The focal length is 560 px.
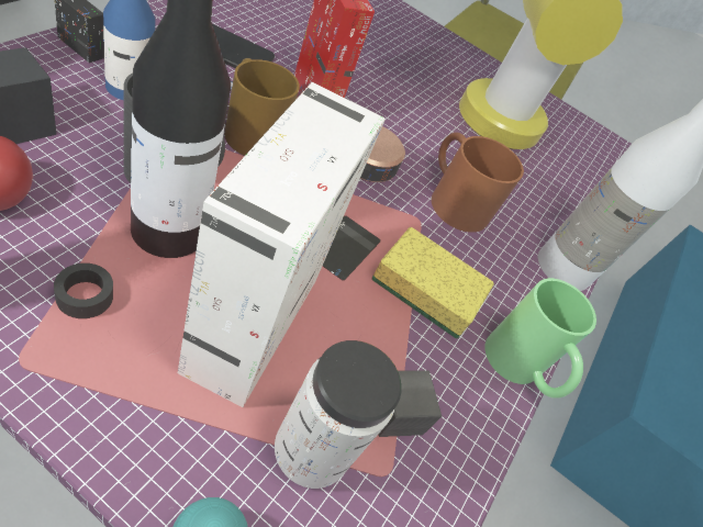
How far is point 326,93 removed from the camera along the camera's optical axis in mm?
437

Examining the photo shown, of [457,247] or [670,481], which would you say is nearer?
[457,247]

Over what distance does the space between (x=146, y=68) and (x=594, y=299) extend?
1808 mm

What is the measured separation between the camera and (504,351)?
23.02 inches

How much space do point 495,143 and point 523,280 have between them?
0.177 m

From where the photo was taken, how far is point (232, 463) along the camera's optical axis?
0.459m

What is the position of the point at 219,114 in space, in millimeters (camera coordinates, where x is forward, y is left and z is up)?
(454, 107, 120)

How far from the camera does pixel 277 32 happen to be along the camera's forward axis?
89.5 centimetres

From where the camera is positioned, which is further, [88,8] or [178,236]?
[88,8]

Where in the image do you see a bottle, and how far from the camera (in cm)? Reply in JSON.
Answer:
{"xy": [644, 183], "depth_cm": 59.6}

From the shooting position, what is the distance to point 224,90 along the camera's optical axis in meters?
0.445

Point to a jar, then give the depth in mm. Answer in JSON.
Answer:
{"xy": [337, 413], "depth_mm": 366}

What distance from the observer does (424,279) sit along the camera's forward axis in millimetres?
604

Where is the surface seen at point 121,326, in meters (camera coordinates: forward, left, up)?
(0.501, 0.206, -0.057)

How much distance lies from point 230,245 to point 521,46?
63.7 cm

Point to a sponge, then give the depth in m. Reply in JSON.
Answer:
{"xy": [433, 282], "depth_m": 0.605}

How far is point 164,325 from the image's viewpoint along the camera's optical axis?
0.515 metres

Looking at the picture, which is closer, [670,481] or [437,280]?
[437,280]

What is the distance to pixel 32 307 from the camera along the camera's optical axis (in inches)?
19.23

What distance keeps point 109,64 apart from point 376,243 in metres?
0.378
